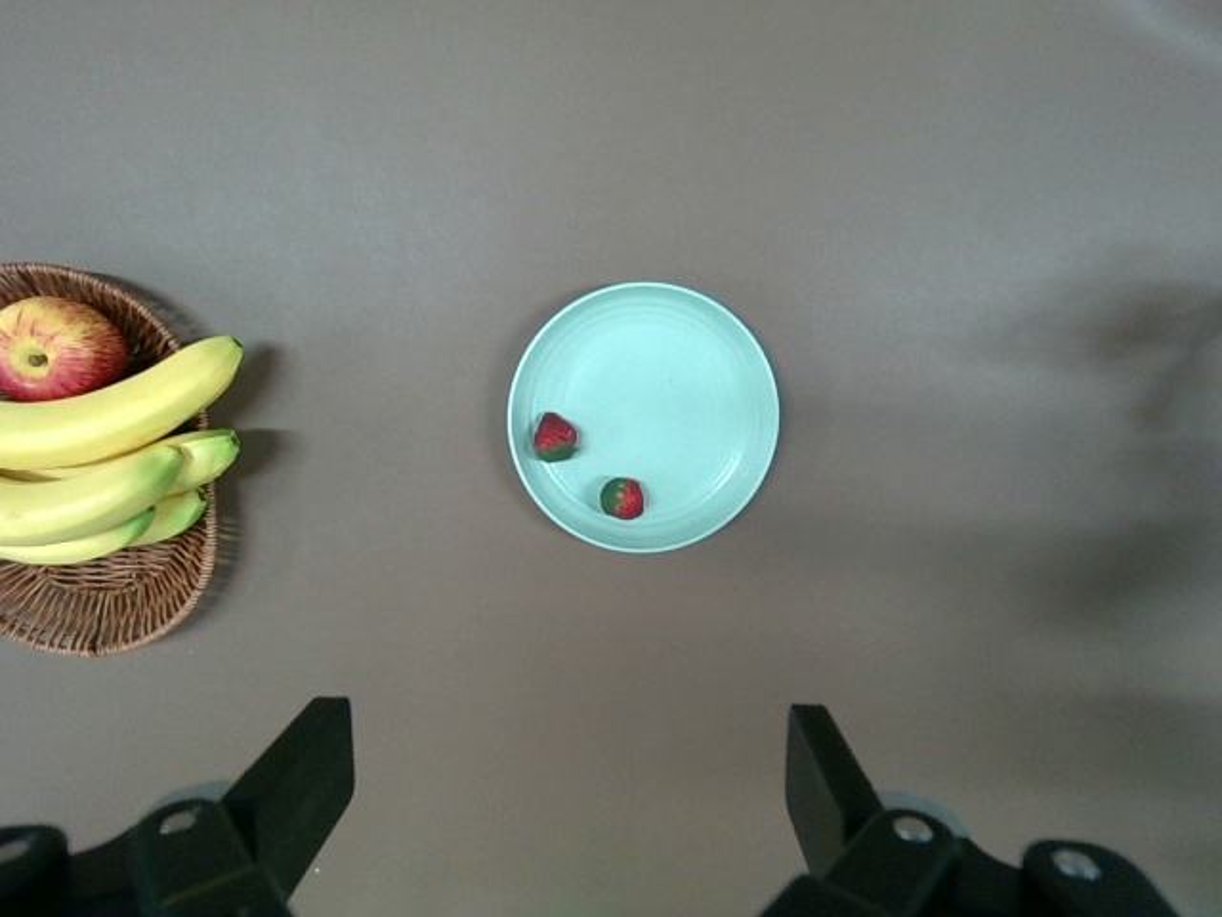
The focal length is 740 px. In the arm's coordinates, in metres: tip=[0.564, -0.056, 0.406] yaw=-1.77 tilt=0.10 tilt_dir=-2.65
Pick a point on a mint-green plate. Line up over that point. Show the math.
Mint-green plate: pixel (663, 383)
Spot straight below the gripper: (569, 461)
Gap right in the picture ≈ 0.072 m
Gap up in the picture ≈ 0.057 m
Picture right, in the arm's axes = (cos(yaw), sin(yaw)) = (cos(-1.77), sin(-1.77)) = (-0.198, -0.980)
Picture up, in the arm's axes = (-sin(yaw), cos(yaw)) = (0.980, -0.198)
Move = gap right × picture right + gap up × picture up = 0.072 × (-0.198, -0.980) + 0.057 × (0.980, -0.198) = (0.042, -0.082) m
Goal = tip + move = (0.564, -0.056) + (0.042, -0.082) = (0.606, -0.138) m
Length of the move = √(0.042² + (-0.082)²) = 0.092 m
Lined up already (within 0.02 m)? 0.092 ≥ 0.02, so no
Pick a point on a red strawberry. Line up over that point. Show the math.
Red strawberry: pixel (558, 434)
Spot straight below the gripper: (569, 461)
Gap right in the picture ≈ -0.007 m
Gap up in the picture ≈ 0.023 m
Picture right, in the arm's axes = (cos(yaw), sin(yaw)) = (cos(-1.77), sin(-1.77)) = (-0.198, -0.980)
Picture up, in the arm's axes = (-sin(yaw), cos(yaw)) = (0.980, -0.198)
Move = gap right × picture right + gap up × picture up = -0.007 × (-0.198, -0.980) + 0.023 × (0.980, -0.198) = (0.024, 0.002) m
Goal = tip + move = (0.564, -0.056) + (0.024, 0.002) = (0.588, -0.054) m
Length of the move = √(0.024² + 0.002²) = 0.024 m
Lined up already (within 0.02 m)? 0.024 ≥ 0.02, so no
